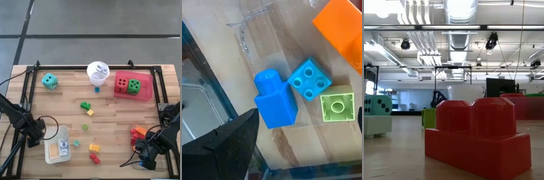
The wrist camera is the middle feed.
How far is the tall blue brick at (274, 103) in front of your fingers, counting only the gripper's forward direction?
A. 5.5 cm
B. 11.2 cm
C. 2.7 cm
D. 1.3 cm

A

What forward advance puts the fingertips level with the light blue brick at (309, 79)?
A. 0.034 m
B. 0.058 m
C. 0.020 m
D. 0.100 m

B

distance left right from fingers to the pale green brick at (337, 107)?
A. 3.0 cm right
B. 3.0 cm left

A

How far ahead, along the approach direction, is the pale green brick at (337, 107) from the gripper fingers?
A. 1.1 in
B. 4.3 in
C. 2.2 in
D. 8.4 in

C

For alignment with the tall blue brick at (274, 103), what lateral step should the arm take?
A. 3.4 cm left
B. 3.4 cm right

A

